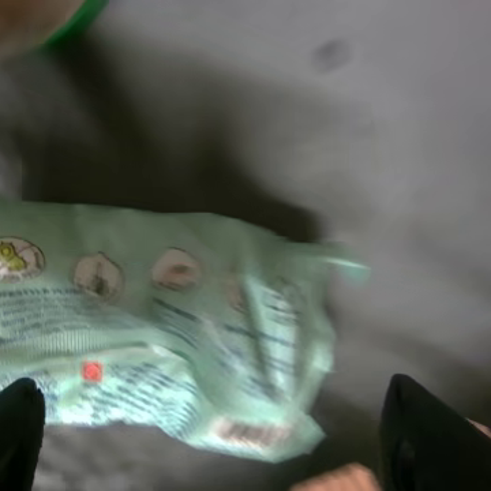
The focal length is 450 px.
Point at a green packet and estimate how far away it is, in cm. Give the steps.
Position in the image: (139, 307)
Opposite edges: (111, 422), (126, 208)
Size in pixels = √((126 − 111)² + (422 − 208)²) = 215 px
Physical size ≈ 5.9 cm
Distance from the camera = focal length × physical size ÷ size in pixels = 450 × 5.9 ÷ 215 = 12.3 cm
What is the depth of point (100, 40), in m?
0.108
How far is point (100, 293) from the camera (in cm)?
11.1
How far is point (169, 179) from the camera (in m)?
0.123
